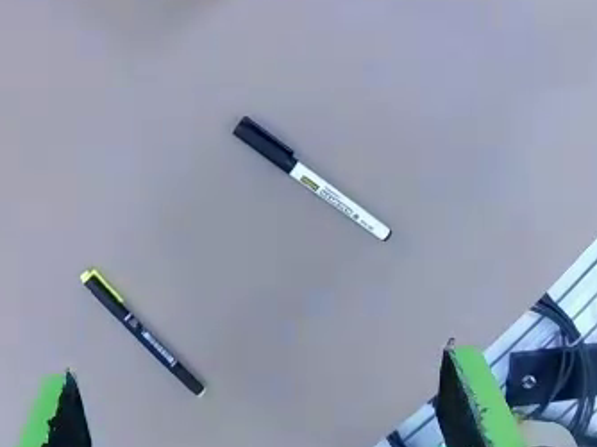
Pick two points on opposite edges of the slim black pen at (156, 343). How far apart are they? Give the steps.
Physical span ≈ 13.4 cm
Opposite edges: (85, 272), (203, 390)
Span in the image = √((203 - 85)² + (390 - 272)²) = 167 px
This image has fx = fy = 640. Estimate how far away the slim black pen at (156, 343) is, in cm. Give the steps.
Depth = focal length · physical span / span in the image = 640 · 13.4 / 167 = 51.4 cm
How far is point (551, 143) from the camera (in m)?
0.454
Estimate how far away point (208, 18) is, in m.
0.458
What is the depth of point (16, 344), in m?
0.517
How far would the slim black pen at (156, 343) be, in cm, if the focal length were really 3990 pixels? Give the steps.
Depth = focal length · physical span / span in the image = 3990 · 13.4 / 167 = 320.2 cm
